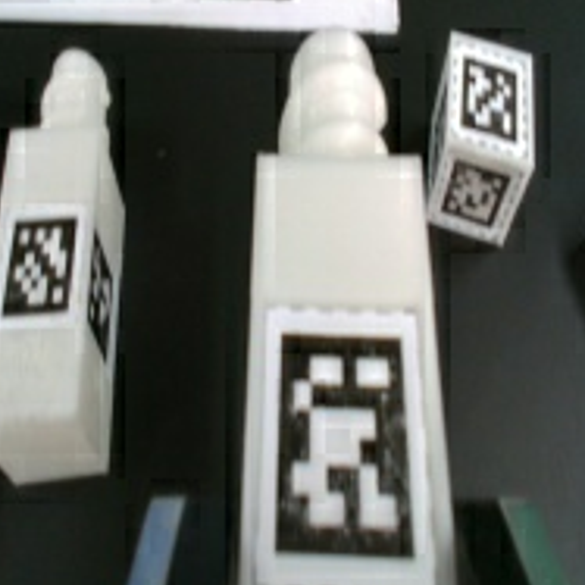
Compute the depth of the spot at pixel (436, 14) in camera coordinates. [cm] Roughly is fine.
23 centimeters

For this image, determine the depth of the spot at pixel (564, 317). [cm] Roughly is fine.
19 centimeters

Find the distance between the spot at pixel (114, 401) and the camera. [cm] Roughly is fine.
18 centimeters

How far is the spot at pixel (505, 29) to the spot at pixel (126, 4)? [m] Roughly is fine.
0.18 meters

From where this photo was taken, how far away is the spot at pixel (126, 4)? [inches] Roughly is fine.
9 inches

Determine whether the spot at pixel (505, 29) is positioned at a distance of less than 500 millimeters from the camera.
yes

